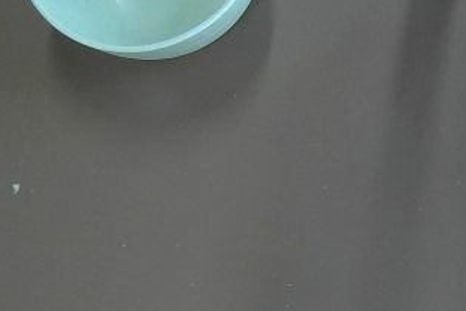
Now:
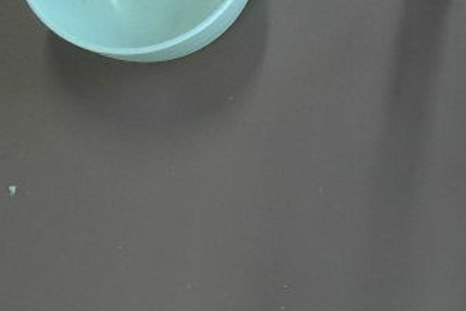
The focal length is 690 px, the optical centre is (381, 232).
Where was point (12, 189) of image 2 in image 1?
[16, 187]
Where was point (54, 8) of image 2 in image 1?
[58, 5]
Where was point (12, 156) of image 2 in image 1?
[16, 154]
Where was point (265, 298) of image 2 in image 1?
[270, 296]
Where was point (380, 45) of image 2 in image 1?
[385, 42]
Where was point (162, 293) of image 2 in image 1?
[166, 292]
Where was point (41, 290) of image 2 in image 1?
[45, 289]
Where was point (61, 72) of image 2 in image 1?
[65, 69]
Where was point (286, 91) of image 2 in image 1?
[290, 89]
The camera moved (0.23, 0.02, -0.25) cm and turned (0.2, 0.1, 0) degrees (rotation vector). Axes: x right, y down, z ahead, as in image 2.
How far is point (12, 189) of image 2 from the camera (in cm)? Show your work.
Match in image 1: (16, 187)
Lens distortion: small
With the camera's turn undone = (16, 187) rotated by (-0.2, -0.1, 0) degrees = (15, 189)
Disparity in x = 15 - 12 = 3 px, too small to triangulate
Depth by eye ≈ 41.0 cm
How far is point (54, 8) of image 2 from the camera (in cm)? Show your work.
Match in image 1: (58, 5)
Lens distortion: small
With the camera's turn undone = (58, 5) rotated by (-0.2, -0.1, 0) degrees = (57, 7)
Disparity in x = 57 - 54 = 3 px, too small to triangulate
Depth by eye ≈ 37.3 cm
